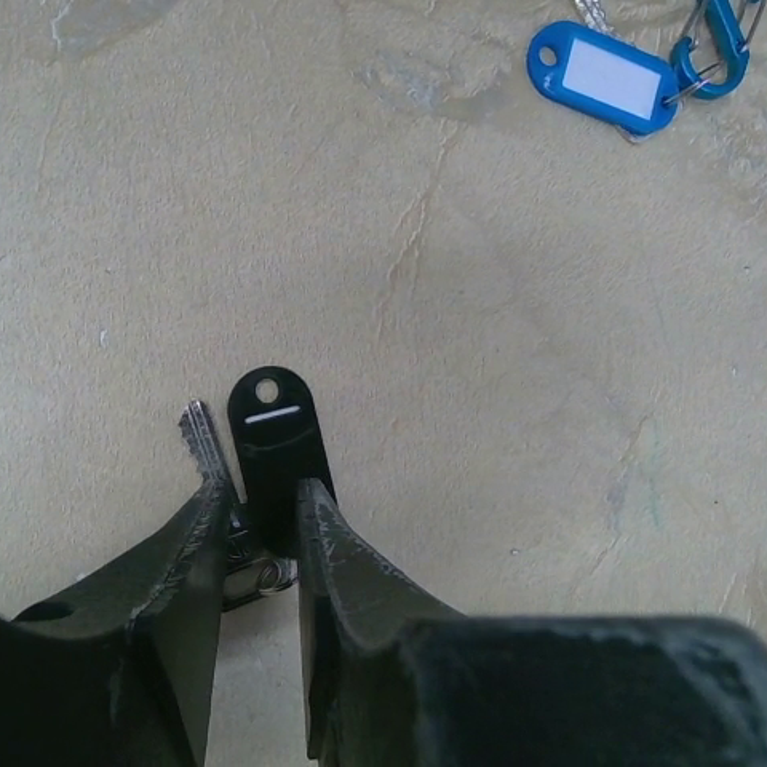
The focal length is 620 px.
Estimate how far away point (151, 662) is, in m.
0.07
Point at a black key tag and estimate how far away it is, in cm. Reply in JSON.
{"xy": [272, 432], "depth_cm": 15.3}
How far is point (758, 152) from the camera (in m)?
0.19
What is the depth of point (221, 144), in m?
0.15
